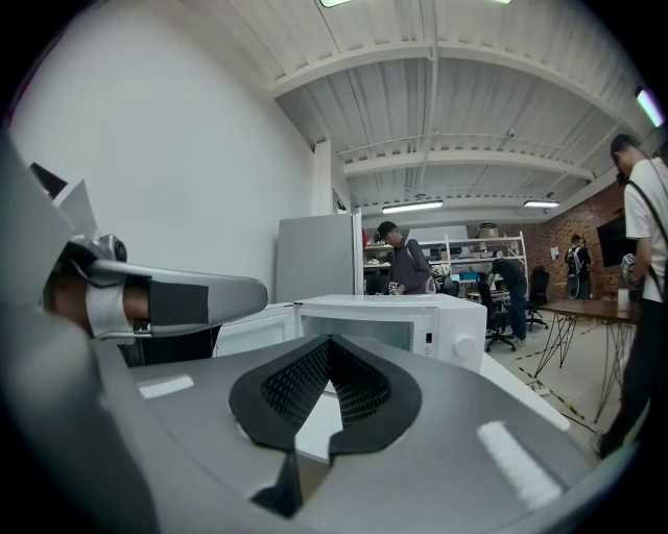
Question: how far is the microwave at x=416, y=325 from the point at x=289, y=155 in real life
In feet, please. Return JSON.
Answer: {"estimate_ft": 5.4}

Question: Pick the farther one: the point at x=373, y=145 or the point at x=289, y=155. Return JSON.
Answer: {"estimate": "point at x=373, y=145"}

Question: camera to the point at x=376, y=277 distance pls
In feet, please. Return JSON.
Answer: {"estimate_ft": 10.2}

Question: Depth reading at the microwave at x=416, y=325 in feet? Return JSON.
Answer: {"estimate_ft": 0.9}

